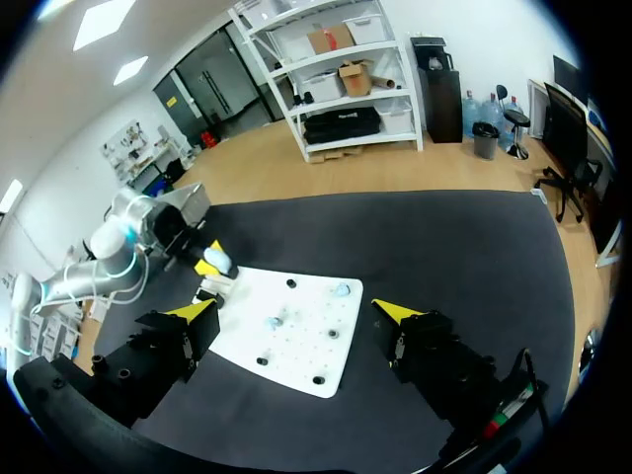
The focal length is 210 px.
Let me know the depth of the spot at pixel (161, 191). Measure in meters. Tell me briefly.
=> Depth: 3.26 m.
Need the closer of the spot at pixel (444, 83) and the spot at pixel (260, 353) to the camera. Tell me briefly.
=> The spot at pixel (260, 353), I think.
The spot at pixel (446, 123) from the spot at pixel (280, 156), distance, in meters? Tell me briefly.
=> Approximately 1.86 m.
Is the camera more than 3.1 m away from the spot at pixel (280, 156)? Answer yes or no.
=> No
